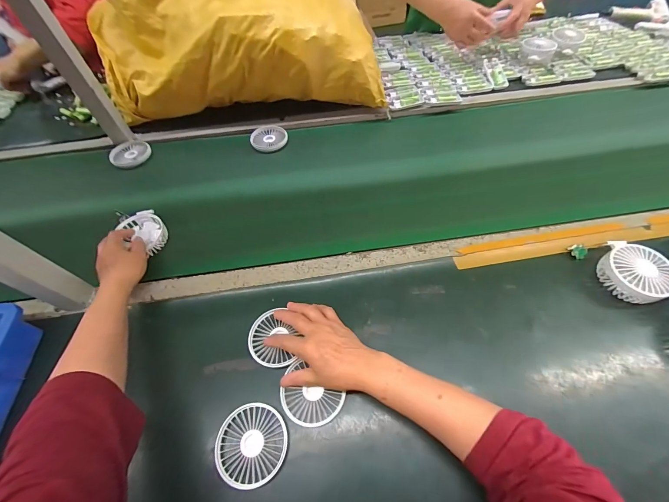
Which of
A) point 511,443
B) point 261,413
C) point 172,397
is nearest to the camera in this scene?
point 511,443

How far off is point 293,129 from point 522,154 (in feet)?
1.728

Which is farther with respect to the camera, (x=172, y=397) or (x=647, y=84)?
(x=647, y=84)

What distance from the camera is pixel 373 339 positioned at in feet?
1.429

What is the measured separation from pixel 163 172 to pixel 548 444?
0.805 m

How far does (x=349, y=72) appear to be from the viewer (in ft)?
2.233

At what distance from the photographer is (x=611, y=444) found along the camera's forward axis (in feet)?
1.164

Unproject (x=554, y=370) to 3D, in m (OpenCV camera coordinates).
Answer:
(0.300, 0.164, 0.397)

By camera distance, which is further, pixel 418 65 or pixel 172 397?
pixel 418 65

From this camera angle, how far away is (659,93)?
2.426 ft

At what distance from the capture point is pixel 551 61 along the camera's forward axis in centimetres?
78.6

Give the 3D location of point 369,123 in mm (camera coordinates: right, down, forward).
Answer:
(88, -327, 743)

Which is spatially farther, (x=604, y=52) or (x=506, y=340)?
(x=604, y=52)

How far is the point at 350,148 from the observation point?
71.1cm

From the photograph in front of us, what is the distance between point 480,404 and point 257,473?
277mm

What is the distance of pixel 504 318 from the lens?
0.441m

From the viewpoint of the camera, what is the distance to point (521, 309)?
44.3cm

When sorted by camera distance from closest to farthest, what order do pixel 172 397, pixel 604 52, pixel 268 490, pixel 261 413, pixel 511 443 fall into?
1. pixel 511 443
2. pixel 268 490
3. pixel 261 413
4. pixel 172 397
5. pixel 604 52

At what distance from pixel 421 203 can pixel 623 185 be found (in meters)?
0.435

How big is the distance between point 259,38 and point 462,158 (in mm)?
519

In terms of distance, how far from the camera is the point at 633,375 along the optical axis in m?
0.390

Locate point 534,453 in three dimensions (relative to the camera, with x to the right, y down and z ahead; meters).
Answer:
(0.197, 0.200, 0.287)

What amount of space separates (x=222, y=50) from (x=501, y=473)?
0.842m
